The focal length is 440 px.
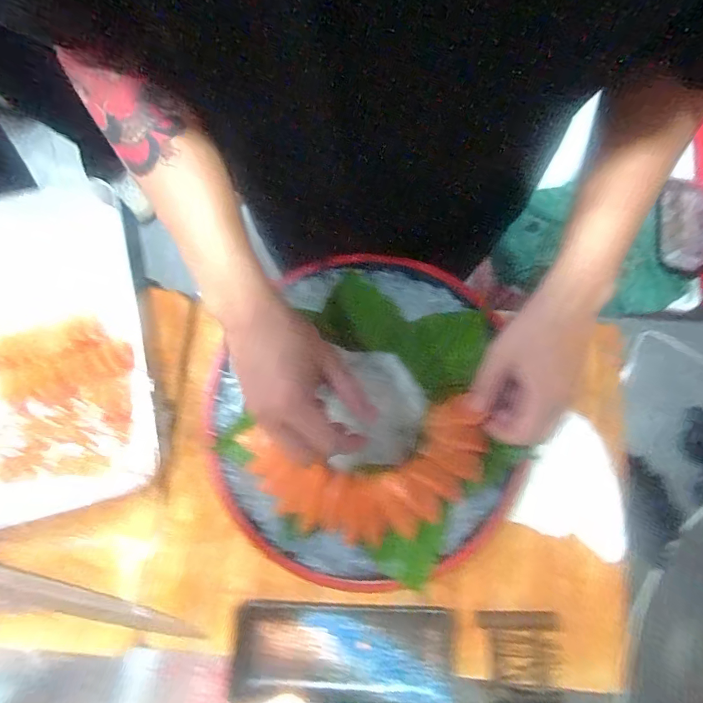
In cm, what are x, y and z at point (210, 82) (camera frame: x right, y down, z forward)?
(-12.7, -24.3, 39.2)

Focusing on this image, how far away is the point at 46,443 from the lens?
17.73 inches

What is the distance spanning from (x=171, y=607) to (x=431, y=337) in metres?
0.38

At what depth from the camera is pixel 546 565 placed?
467mm

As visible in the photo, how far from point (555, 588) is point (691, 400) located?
28.9cm

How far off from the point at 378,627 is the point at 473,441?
0.22 metres

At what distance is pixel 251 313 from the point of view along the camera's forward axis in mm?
320

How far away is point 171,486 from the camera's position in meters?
0.48

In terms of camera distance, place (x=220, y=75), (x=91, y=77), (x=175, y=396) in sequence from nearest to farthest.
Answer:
(x=91, y=77) → (x=220, y=75) → (x=175, y=396)

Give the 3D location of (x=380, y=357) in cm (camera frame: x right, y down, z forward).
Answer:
(3.0, 0.6, 43.6)

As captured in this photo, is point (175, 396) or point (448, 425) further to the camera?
point (175, 396)

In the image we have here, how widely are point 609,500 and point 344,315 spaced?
0.33 m

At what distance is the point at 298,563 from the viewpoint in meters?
0.42

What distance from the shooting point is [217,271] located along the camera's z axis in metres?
0.32

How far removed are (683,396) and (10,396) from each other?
771mm

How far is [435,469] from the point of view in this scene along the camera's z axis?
0.40m

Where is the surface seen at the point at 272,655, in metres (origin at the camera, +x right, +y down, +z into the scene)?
(-0.076, 0.296, 0.444)

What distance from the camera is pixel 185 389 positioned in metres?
0.50

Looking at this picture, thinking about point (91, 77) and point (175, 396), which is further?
point (175, 396)

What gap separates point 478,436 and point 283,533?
20.0 cm

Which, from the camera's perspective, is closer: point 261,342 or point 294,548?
point 261,342

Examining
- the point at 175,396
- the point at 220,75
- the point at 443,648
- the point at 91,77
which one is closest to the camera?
the point at 91,77

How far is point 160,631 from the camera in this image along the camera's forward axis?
1.494ft
